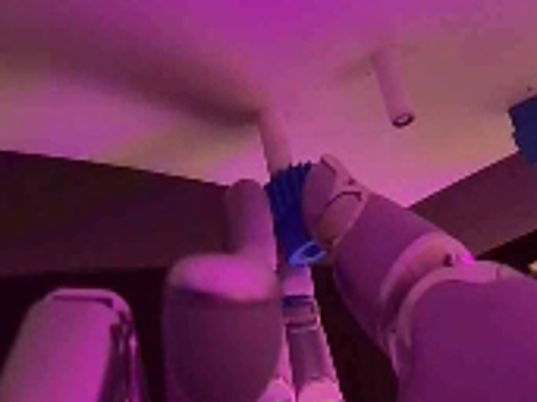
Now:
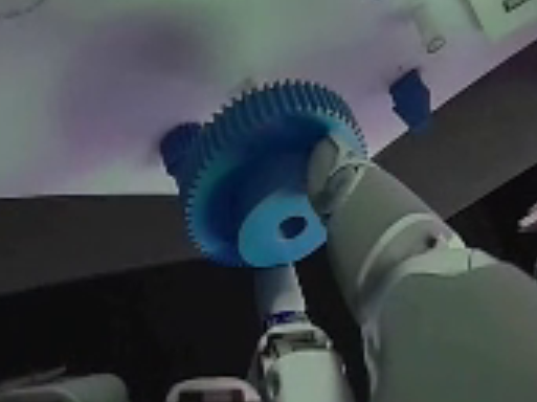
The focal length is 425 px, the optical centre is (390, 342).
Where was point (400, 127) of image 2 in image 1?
[500, 155]
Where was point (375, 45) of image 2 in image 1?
[520, 56]
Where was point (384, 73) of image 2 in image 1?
[510, 91]
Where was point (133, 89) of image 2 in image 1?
[226, 19]
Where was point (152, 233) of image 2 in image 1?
[185, 232]
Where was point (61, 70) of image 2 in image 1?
out of view
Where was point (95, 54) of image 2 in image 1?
out of view
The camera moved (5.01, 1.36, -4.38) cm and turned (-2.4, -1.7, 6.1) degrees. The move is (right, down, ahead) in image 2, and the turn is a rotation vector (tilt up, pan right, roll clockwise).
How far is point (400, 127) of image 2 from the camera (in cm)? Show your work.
Same point in image 1: (500, 155)
Lens distortion: too large to triangulate
Depth by eye ≈ 27.6 cm
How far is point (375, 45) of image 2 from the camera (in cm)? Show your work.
Same point in image 1: (520, 56)
Lens distortion: too large to triangulate
Depth by eye ≈ 17.7 cm
